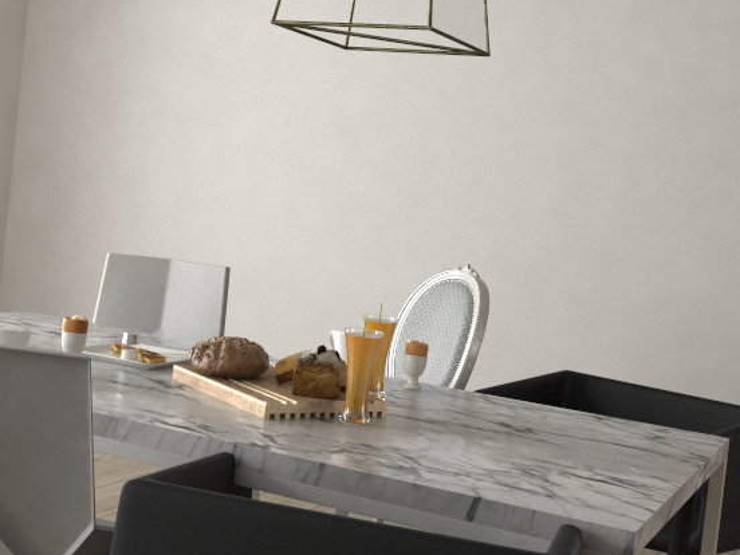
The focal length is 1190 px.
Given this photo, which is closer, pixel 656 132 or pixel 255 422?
pixel 255 422

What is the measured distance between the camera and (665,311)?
4.62 meters

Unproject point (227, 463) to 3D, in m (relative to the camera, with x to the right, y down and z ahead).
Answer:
(-0.22, 0.28, 1.80)

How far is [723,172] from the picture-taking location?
4521 millimetres

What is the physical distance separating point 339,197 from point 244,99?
26.1 inches

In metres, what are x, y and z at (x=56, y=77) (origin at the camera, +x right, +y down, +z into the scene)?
(-1.55, -0.99, 5.82)

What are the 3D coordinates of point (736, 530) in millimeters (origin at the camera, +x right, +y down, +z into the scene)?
(785, 541, 2601)

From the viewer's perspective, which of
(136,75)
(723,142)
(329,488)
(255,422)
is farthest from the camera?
(136,75)

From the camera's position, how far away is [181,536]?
1492 mm

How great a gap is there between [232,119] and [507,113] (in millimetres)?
1309

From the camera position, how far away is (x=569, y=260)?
15.7 feet

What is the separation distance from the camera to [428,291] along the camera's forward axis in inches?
122

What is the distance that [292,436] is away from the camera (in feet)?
6.35

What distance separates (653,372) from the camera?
15.2 ft

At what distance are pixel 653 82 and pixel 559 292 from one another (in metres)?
0.90

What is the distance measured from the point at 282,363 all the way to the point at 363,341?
0.85ft

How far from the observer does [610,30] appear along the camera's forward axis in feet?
15.4

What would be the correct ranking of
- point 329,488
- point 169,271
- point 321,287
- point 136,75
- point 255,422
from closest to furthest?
point 329,488 → point 255,422 → point 169,271 → point 321,287 → point 136,75

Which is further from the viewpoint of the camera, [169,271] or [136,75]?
[136,75]

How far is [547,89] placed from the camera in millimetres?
4794

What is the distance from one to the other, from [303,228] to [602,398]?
98.5 inches

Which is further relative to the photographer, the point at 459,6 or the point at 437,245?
the point at 437,245

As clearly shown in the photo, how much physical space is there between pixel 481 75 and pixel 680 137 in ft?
2.78
